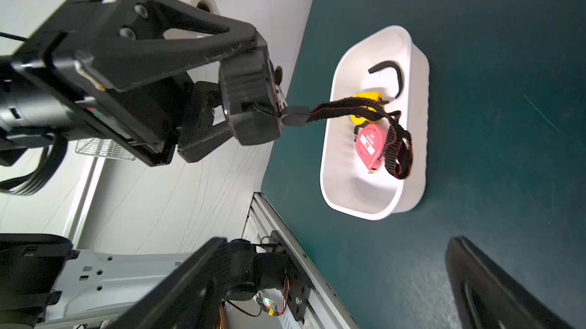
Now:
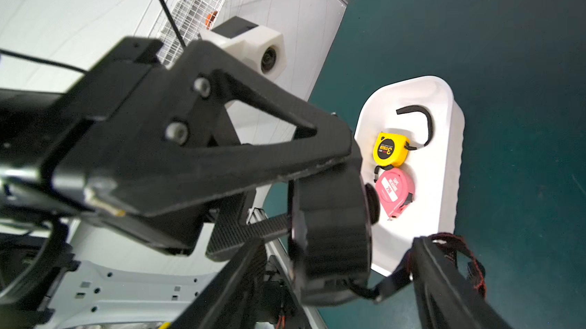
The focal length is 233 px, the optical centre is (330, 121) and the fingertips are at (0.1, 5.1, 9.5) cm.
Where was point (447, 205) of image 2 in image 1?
[416, 144]
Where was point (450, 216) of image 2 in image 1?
[421, 155]
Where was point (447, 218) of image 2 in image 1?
[417, 157]
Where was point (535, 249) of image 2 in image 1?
[495, 169]
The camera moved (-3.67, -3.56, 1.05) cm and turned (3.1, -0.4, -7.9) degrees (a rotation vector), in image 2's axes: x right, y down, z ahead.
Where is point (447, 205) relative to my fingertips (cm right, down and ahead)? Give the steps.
Same point in image 1: (416, 144)
Lens distortion: small, but non-square pixels can throw off triangulation
Depth by eye ≈ 27.1 cm
Right of the camera ≈ 13.6 cm
Down from the camera ≈ 9.1 cm
From the fingertips = (right, down, depth) - fingertips = (13.6, 9.1, 27.1) - (0.1, 5.1, 9.5) = (13.5, 4.0, 17.6) cm
Is that point where the fingertips would close? no
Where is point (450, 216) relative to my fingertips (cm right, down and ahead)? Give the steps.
Same point in image 1: (421, 155)
Lens distortion: small, but non-square pixels can throw off triangulation
Depth by eye ≈ 28.2 cm
Right of the camera ≈ 14.6 cm
Down from the camera ≈ 10.7 cm
From the fingertips = (right, down, depth) - fingertips = (14.6, 10.7, 28.2) - (0.1, 5.1, 9.5) = (14.5, 5.6, 18.7) cm
Is that point where the fingertips would close? no
